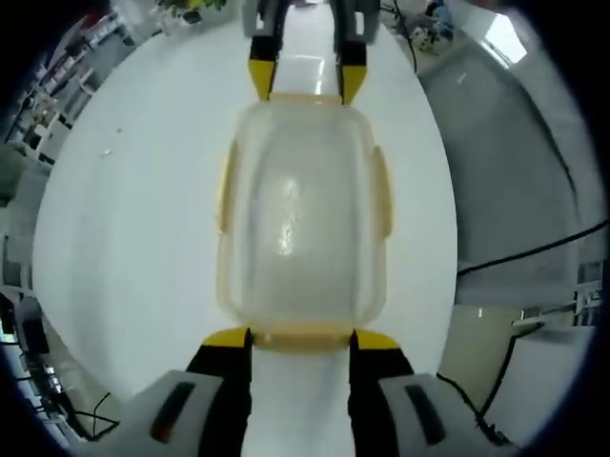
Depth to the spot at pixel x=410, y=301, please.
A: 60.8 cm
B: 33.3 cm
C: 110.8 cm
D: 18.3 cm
D
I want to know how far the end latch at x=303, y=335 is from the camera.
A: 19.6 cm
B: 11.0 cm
B
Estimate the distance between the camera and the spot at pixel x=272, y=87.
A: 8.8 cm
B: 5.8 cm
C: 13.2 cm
C
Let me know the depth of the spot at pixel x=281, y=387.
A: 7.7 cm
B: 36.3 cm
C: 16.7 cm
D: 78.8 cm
C
